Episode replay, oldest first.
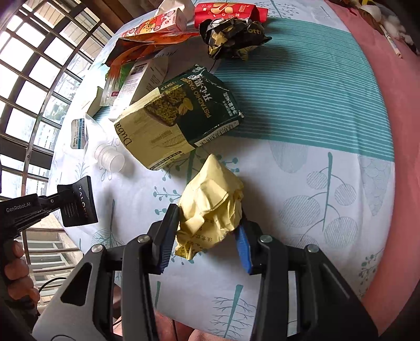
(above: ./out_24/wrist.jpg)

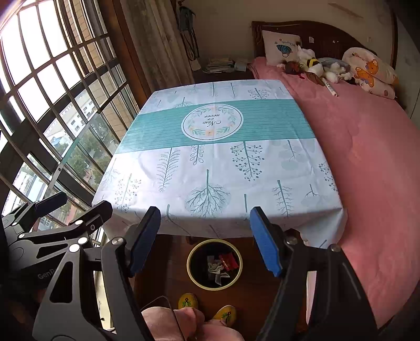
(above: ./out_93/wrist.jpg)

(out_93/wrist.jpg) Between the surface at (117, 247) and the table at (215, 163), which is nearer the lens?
Between the table at (215, 163) and the surface at (117, 247), the one that comes first in depth is the surface at (117, 247).
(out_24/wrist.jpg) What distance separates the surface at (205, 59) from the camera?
The distance between the lens and the surface at (205, 59) is 17.6 cm.
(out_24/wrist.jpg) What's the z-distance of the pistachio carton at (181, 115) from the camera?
The pistachio carton at (181, 115) appears at a camera distance of 11.4 cm.
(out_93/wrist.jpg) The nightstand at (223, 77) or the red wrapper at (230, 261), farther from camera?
Given the nightstand at (223, 77) and the red wrapper at (230, 261), the farther one from the lens is the nightstand.
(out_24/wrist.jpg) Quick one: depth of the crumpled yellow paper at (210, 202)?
From where the picture was taken, the crumpled yellow paper at (210, 202) is about 9.3 cm away.
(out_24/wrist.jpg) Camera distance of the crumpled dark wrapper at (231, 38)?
The crumpled dark wrapper at (231, 38) has a depth from the camera of 11.8 cm.
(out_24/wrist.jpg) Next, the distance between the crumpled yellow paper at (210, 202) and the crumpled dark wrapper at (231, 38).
In the real scene, the crumpled yellow paper at (210, 202) and the crumpled dark wrapper at (231, 38) are separated by 14.7 cm, point to point.
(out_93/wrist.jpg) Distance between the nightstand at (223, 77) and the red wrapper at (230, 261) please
The nightstand at (223, 77) and the red wrapper at (230, 261) sit about 136.4 cm from each other.
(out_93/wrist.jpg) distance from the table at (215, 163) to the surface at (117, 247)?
As the crow flies, the table at (215, 163) to the surface at (117, 247) is 34.6 cm.
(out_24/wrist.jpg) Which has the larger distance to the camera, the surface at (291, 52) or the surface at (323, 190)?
Comparing how far the surface at (291, 52) and the surface at (323, 190) are from the camera, the farther is the surface at (291, 52).
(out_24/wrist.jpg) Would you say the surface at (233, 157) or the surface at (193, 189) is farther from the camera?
Out of the surface at (233, 157) and the surface at (193, 189), the one further from the camera is the surface at (233, 157).
